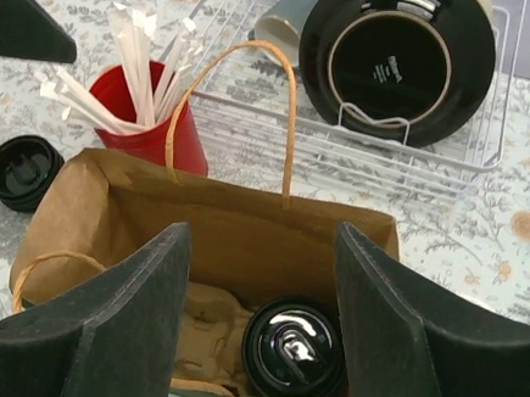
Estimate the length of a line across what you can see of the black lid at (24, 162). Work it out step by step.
True span ≈ 8.9 cm
Edge pixels: (1, 201), (40, 138)
Span in pixels = √((40 − 1)² + (201 − 138)²) = 74 px
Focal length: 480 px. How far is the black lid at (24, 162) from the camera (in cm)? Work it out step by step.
Distance = focal length × true span / span in pixels = 480 × 8.9 / 74 = 57.7 cm
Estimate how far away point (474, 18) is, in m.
0.49
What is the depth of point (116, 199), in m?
0.35
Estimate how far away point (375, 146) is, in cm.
63.1
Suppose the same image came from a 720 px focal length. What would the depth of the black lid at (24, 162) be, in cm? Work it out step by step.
Distance = focal length × true span / span in pixels = 720 × 8.9 / 74 = 86.6 cm
